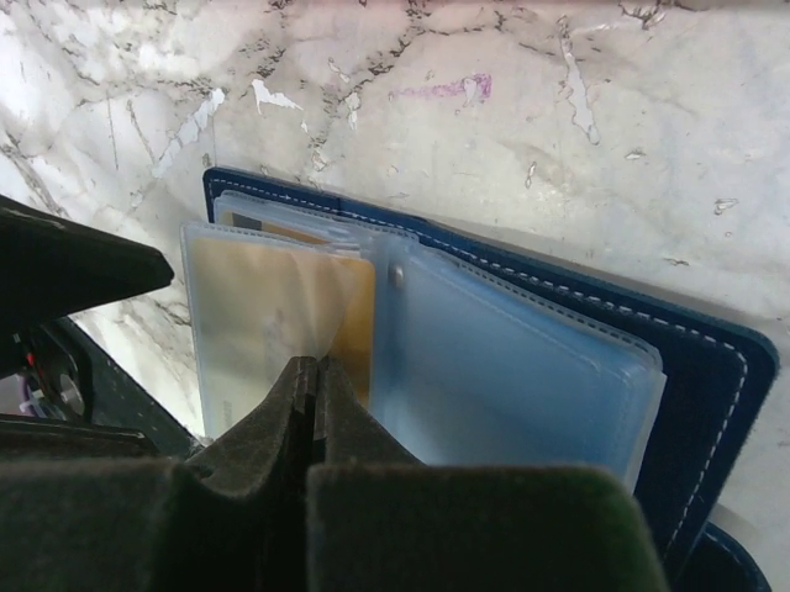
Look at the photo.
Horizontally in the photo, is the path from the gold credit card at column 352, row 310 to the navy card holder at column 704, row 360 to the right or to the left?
Right.
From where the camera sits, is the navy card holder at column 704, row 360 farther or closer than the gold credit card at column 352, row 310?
Closer.
